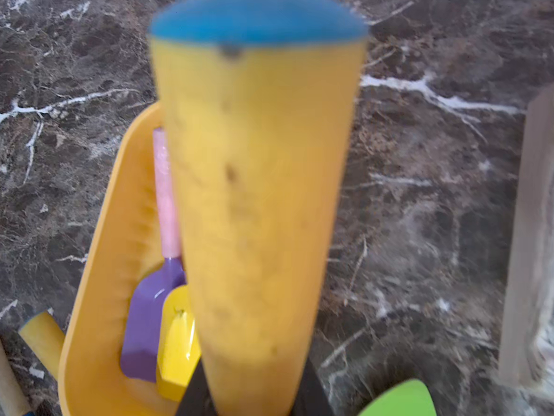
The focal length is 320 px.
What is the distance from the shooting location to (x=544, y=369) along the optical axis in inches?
8.11

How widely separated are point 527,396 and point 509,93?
208 millimetres

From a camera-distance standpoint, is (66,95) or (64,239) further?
(66,95)

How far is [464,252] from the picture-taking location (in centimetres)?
25.9

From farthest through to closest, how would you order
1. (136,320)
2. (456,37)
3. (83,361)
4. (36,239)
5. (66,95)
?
(66,95) → (36,239) → (456,37) → (136,320) → (83,361)

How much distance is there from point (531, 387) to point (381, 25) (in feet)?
0.91

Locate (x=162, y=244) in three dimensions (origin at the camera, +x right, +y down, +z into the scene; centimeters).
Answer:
(-9.8, 2.8, 26.1)

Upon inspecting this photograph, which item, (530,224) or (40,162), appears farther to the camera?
(40,162)

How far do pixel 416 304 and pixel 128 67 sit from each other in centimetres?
35.8

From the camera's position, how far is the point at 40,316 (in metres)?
0.26

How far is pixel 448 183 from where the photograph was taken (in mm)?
269

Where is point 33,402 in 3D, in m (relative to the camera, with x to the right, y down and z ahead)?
(-0.231, 0.171, 0.285)

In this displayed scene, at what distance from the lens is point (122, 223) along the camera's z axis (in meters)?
0.25

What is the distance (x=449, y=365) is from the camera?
0.25m

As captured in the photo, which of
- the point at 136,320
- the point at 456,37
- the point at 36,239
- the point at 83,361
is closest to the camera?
the point at 83,361

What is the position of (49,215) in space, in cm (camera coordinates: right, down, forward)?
(-24.6, 0.8, 31.7)

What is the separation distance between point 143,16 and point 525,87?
384 millimetres

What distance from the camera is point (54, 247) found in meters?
0.31

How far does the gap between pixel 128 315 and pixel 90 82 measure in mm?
252

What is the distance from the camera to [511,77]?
0.909 feet

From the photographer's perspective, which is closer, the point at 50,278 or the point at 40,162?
the point at 50,278

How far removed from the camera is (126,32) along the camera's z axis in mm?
347

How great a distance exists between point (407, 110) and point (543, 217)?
0.388 ft
